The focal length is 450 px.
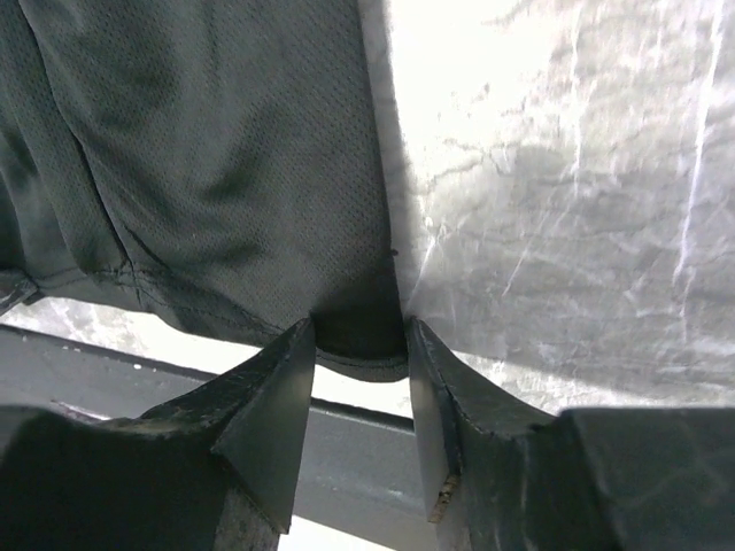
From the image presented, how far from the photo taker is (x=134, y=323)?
8.78 inches

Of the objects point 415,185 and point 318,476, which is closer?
point 415,185

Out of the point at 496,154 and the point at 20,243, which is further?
the point at 20,243

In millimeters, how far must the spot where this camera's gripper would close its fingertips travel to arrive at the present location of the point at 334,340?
14

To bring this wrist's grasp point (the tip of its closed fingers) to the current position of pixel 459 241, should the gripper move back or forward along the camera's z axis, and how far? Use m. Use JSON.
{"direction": "back", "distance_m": 0.026}

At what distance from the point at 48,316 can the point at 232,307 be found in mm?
161

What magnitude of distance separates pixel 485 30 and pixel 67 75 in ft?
0.399

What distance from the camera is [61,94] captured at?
13.9 centimetres

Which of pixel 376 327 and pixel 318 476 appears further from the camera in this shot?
pixel 318 476

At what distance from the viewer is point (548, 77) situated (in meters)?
0.092

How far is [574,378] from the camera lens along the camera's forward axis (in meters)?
0.136

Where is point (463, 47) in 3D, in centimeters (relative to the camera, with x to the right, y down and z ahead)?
(1.8, -4.8, 9.4)

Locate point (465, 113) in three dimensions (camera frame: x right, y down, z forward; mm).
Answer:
(20, -36, 102)

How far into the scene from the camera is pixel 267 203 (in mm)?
133

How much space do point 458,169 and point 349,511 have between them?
0.213m

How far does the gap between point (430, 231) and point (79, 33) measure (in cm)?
11.1

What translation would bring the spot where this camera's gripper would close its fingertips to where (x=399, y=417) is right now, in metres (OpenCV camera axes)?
(0.014, 0.040, 0.035)

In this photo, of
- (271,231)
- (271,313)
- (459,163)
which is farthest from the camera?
(271,313)

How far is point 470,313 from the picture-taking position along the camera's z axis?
13.7 cm

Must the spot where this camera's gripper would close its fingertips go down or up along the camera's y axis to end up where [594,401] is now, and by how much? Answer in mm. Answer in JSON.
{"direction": "down", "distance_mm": 21}

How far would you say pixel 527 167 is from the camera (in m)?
0.104

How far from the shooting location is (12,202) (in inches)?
7.73

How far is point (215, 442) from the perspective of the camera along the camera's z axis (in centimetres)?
6.0

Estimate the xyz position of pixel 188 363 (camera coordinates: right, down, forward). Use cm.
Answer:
(-9.5, 4.5, 22.7)

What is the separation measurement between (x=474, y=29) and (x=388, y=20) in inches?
0.74

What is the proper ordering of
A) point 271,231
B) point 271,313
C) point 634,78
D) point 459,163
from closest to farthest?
1. point 634,78
2. point 459,163
3. point 271,231
4. point 271,313

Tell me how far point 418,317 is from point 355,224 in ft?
0.130
